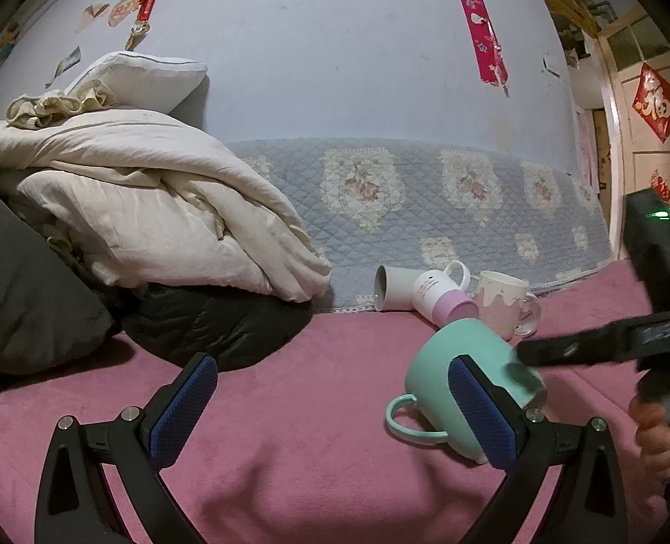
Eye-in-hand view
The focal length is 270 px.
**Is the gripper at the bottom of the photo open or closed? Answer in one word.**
Open

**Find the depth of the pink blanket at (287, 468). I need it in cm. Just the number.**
15.3

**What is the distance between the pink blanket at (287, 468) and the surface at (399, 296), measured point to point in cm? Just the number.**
33.9

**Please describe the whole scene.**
Several cups lie or stand on a pink fabric surface, with a gripper reaching in from the bottom and part of another black device held by a hand at the right. Pale bedding with a pillow on top is piled on dark items at the left. Behind them are a quilted floral cover, a pale wall with hanging decorations, and a door.

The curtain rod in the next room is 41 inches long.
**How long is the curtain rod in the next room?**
The curtain rod in the next room is 41 inches long.

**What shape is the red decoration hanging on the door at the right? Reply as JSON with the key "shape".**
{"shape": "diamond"}

